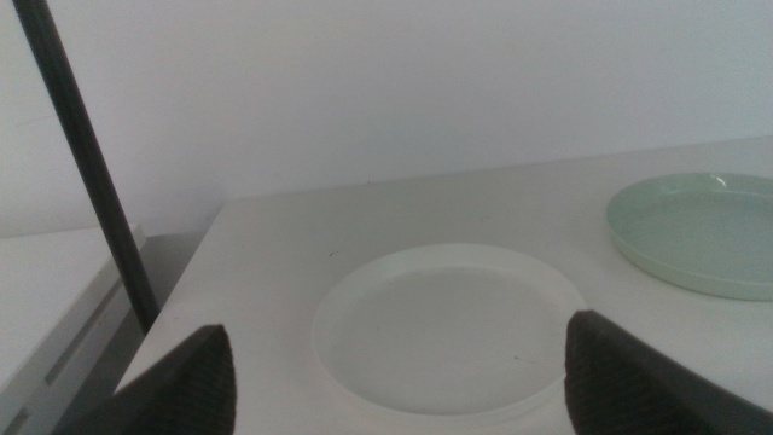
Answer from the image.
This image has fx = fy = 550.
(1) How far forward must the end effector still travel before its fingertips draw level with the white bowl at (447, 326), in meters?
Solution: 0.224 m
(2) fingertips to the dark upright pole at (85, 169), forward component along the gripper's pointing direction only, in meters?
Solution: 0.270 m
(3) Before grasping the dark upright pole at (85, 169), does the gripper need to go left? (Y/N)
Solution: Y
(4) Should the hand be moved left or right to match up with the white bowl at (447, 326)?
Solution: Right
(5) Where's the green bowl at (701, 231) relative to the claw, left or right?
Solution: Right
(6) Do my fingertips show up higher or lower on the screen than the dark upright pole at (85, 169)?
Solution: Lower
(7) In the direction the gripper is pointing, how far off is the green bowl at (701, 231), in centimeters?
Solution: 31.8 cm
